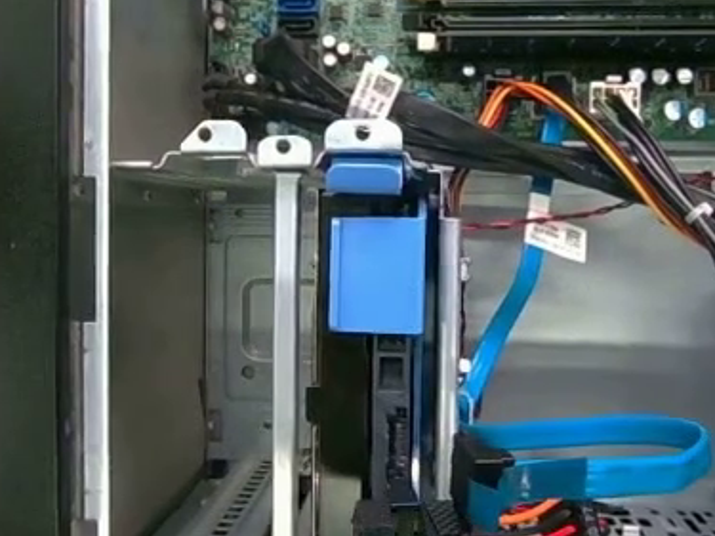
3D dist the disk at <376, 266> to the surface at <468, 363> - 94mm
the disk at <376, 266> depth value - 170mm
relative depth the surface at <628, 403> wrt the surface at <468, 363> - 71mm
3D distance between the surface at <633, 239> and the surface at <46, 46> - 246mm
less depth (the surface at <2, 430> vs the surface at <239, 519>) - The surface at <2, 430>
